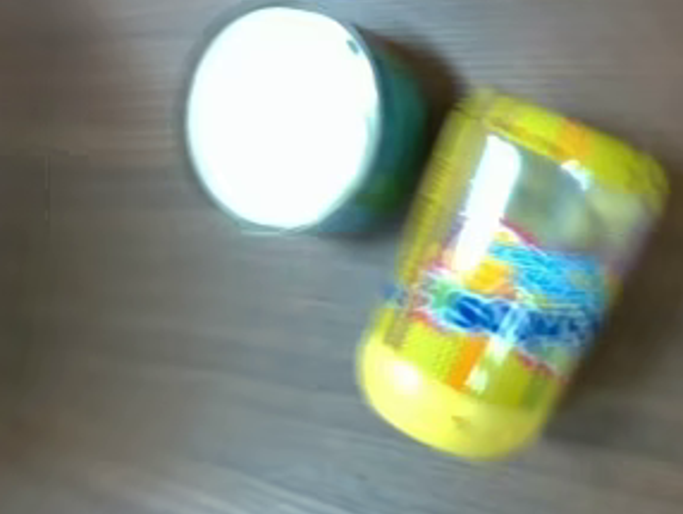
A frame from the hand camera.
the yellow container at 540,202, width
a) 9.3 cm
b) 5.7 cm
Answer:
b)
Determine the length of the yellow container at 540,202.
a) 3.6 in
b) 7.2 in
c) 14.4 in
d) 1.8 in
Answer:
a)
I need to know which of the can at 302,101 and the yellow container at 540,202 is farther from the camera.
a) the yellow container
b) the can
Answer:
b)
